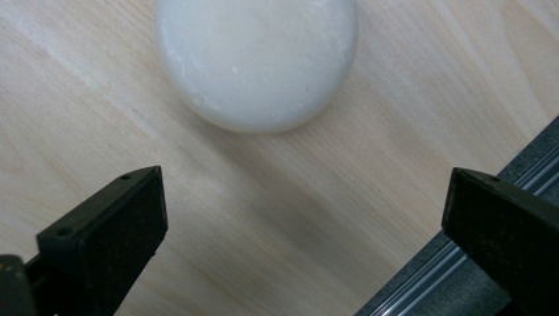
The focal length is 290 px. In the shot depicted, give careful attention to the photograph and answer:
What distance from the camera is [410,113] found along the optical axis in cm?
13.3

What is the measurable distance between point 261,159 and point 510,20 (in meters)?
0.127

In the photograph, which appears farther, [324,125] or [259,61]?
[324,125]

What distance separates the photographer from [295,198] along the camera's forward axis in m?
0.140

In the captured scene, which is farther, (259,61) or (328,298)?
(328,298)

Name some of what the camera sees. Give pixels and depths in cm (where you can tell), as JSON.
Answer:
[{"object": "soap", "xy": [256, 62], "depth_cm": 8.6}, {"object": "metal floor rail", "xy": [450, 270]}]

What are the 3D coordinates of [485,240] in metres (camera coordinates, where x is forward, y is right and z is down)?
(0.074, 0.054, 0.022)

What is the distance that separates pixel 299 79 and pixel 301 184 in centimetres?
6.2

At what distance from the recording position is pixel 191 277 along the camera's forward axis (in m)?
0.146

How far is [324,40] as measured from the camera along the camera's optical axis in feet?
0.285

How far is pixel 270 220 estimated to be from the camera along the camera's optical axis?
0.141 metres

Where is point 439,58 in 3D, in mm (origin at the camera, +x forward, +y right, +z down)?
(128, 72, -45)

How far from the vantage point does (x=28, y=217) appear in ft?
0.435

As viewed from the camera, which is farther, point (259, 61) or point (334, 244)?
point (334, 244)

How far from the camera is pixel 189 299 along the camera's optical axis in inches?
5.84

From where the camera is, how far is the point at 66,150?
12.7 cm

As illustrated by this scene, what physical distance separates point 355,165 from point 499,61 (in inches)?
3.15
